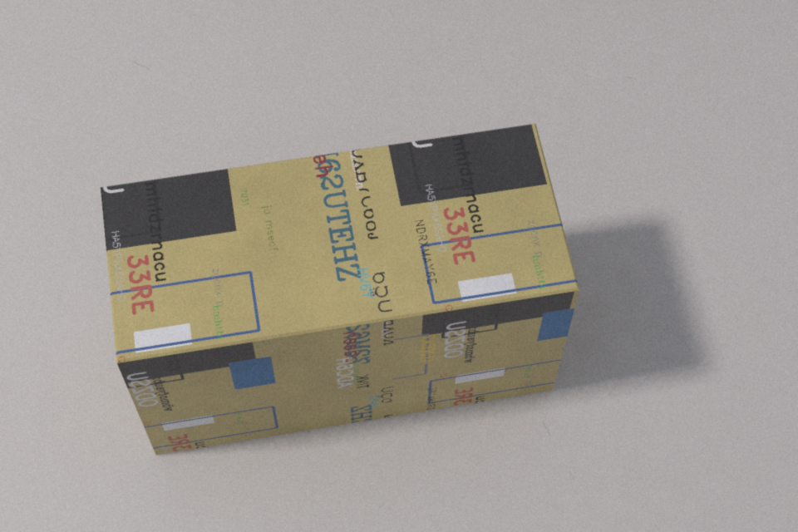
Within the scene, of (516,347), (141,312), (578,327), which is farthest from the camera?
(578,327)

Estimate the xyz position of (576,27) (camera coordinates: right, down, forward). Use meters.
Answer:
(0.080, -0.108, 0.639)

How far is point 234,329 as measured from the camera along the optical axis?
0.47m

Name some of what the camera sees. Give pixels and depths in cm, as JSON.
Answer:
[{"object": "box", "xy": [338, 287], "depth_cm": 47.7}]

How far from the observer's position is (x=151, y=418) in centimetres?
51.1

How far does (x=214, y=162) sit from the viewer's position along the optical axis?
23.81 inches

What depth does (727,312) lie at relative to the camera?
0.57 m

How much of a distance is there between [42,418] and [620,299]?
23.5cm

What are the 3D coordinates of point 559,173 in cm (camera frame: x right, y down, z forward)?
(6.8, -4.0, 60.4)

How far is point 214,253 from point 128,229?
0.03 meters

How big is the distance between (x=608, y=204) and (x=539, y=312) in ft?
0.40

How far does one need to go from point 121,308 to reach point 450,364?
0.12 metres

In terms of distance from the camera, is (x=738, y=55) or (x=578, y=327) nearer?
(x=578, y=327)

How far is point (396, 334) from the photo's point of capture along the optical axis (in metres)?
0.48

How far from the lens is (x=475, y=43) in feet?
2.08

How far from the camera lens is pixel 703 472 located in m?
0.54

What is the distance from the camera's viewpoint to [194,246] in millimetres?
484

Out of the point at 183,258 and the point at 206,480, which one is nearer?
the point at 183,258
